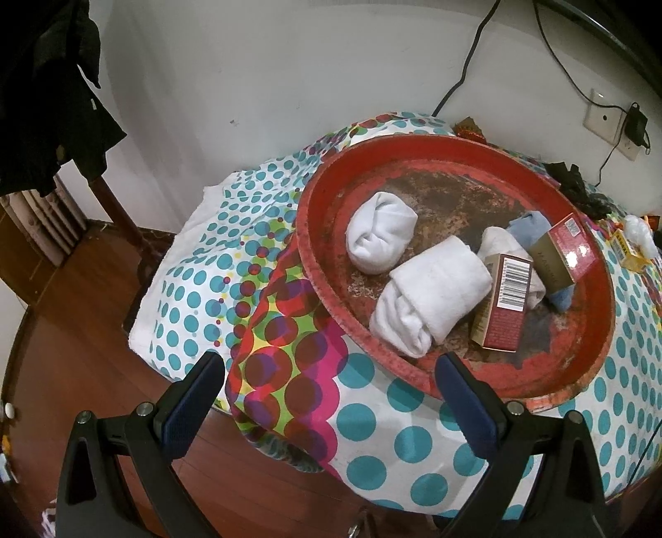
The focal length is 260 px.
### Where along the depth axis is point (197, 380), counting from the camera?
80 mm

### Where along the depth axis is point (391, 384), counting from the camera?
152 mm

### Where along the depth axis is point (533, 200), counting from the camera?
243 mm

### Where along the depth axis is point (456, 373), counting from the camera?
85 mm

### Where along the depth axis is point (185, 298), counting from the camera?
330 mm

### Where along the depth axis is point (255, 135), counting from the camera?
507 mm

